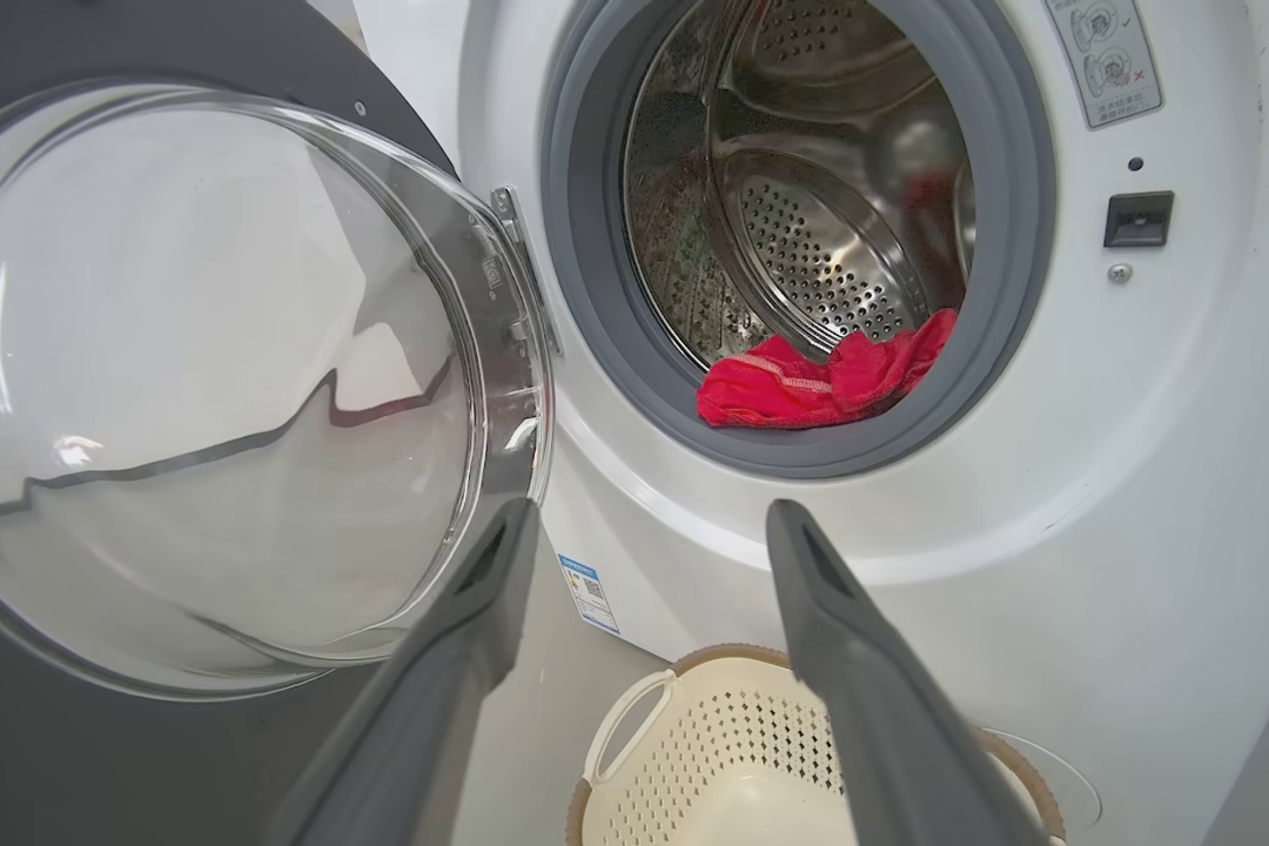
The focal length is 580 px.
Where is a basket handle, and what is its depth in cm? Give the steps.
Position in the image: (663, 679)
Edge pixels: (584, 778), (669, 668)
Size in the image = √((669 − 584)² + (778 − 668)²) = 139 px
Physical size ≈ 10.1 cm
Distance = focal length × physical size ÷ size in the image = 580 × 10.1 ÷ 139 = 42.1 cm
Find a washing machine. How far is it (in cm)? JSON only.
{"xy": [893, 154], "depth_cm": 58.9}
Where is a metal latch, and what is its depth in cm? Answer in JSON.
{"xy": [501, 192], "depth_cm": 44.6}
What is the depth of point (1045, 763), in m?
0.372
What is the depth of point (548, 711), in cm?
63.7
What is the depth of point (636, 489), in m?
0.519
